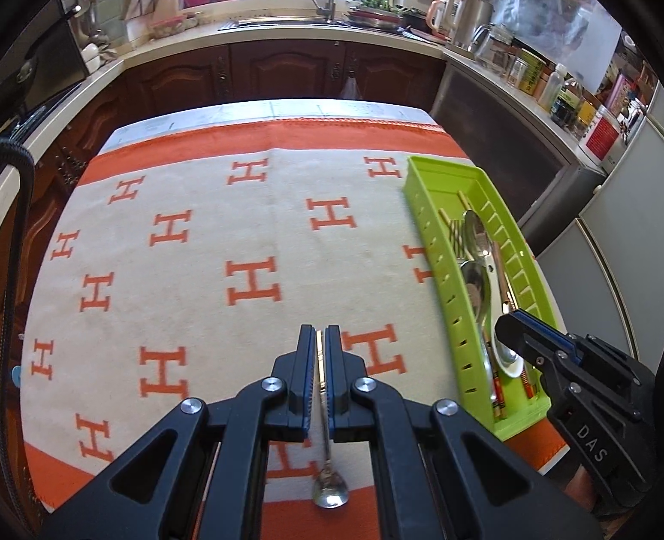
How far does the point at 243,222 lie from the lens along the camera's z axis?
256mm

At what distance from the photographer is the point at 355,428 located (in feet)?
0.222

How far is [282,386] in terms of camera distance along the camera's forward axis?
0.255 ft

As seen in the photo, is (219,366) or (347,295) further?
(347,295)

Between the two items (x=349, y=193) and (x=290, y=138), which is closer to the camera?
(x=349, y=193)

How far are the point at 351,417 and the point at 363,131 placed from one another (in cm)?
41.3

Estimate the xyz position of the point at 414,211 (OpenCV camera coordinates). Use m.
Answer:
(0.094, -0.066, 0.287)

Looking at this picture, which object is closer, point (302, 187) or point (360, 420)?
point (360, 420)

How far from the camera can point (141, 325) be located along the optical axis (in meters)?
0.186

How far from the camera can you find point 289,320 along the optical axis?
0.697ft

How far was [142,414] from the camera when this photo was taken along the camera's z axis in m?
0.149

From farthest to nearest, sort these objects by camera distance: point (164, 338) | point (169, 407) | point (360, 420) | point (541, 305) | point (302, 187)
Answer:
1. point (302, 187)
2. point (541, 305)
3. point (164, 338)
4. point (169, 407)
5. point (360, 420)

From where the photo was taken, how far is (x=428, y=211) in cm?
24.7

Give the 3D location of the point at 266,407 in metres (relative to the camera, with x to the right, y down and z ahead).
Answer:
(-0.020, 0.043, 0.072)

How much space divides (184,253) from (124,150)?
0.931ft

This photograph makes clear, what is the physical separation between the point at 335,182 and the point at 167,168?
0.752 ft

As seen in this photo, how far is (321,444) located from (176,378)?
12.3 cm

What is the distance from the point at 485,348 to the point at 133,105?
42.06 inches

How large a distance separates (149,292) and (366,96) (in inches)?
36.80

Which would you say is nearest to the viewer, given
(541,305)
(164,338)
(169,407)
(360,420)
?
(360,420)

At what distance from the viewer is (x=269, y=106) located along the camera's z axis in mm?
403

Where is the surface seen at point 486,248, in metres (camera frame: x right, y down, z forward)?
(0.173, -0.022, 0.258)

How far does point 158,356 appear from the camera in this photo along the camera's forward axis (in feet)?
0.581
